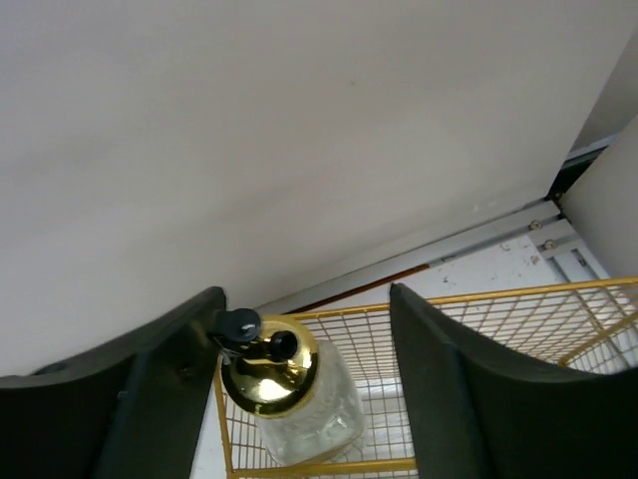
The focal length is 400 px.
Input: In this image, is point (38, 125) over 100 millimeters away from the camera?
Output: Yes.
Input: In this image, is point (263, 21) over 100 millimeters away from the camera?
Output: Yes.
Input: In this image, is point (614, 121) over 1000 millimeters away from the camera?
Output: No.
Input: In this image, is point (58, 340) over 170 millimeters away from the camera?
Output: Yes.
